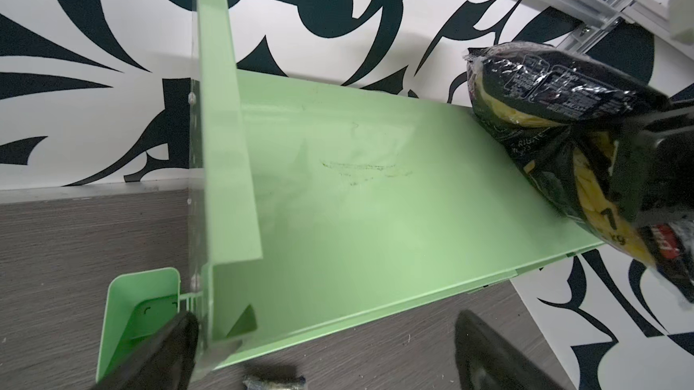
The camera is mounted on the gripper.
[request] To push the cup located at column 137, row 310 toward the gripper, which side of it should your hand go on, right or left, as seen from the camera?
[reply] left
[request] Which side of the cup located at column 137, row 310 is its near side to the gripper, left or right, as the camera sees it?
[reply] right
